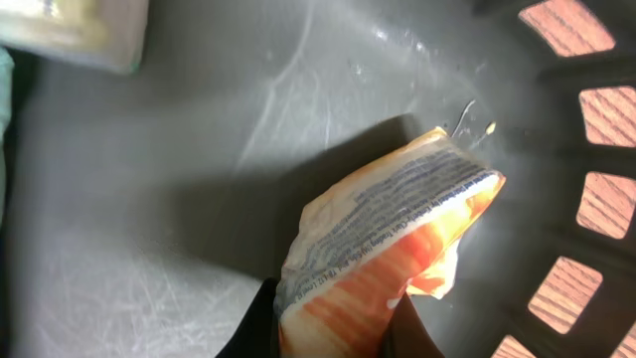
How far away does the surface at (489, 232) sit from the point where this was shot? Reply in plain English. Maybe 0.110 m.
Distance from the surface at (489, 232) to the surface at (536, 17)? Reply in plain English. Somewhere around 0.067 m.
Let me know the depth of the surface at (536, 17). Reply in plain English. That's 0.072 m.
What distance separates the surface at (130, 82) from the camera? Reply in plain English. Roughly 0.080 m.
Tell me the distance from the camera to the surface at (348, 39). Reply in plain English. Roughly 0.087 m from the viewpoint.
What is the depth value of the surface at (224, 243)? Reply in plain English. Somewhere near 0.095 m.
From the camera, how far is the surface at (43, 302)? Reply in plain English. Roughly 0.090 m.
